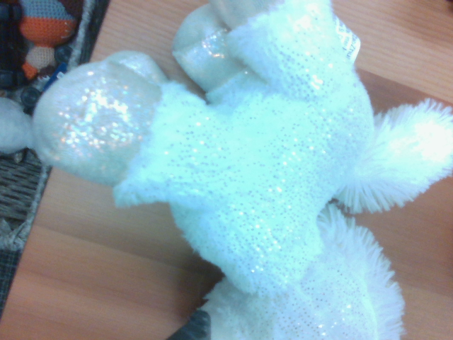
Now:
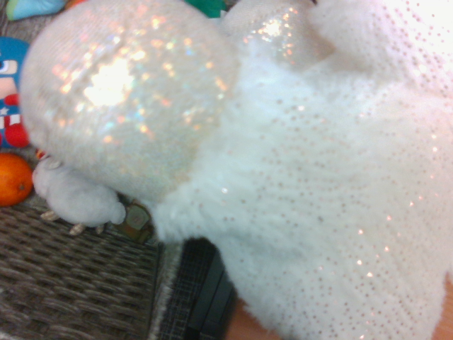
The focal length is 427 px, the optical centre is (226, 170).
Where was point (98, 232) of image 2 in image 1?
[16, 161]
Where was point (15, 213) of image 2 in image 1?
out of view
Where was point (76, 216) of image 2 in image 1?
out of view
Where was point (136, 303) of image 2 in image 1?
hidden
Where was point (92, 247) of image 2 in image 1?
[6, 169]
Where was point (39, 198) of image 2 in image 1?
out of view
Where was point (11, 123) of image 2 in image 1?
out of view
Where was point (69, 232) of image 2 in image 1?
out of view
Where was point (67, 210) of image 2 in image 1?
out of view
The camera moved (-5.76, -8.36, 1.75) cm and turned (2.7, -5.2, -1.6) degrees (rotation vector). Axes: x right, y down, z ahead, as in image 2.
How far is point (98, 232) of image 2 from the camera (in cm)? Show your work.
Match in image 1: (16, 161)
Lens distortion: small
With the camera's turn undone = (16, 161) rotated by (-2.7, 5.2, 1.6) degrees = (62, 176)
Parallax in y = 176 − 232 = -56 px
Pixels from centre = 176 − 170 = 6 px
Depth = (focal length × move down − pixels from centre × move ahead) / parallax = (427 × (-8.36) − 6 × 1.75) / (-56) = (-3569.72 − 10.5) / (-56) = -3580.22 / (-56) = 63.9 cm
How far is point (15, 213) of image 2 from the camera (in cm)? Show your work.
Match in image 1: out of view, so can't triangulate
Depth by eye ≈ 61.0 cm
